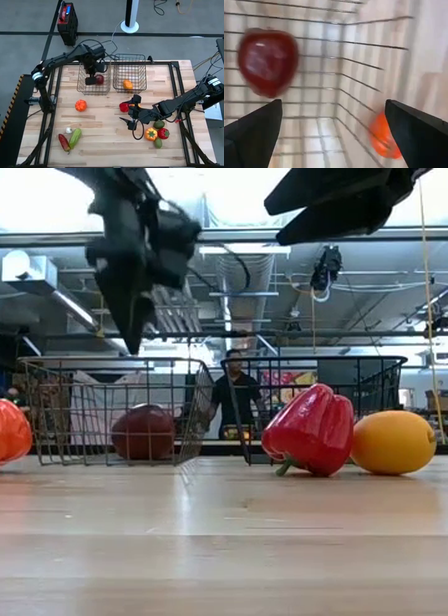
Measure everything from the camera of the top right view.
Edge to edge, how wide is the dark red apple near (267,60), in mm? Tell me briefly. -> The span of the dark red apple near (267,60) from edge to edge is 66 millimeters.
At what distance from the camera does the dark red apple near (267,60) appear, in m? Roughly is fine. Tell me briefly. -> The dark red apple near (267,60) appears at a camera distance of 0.18 meters.
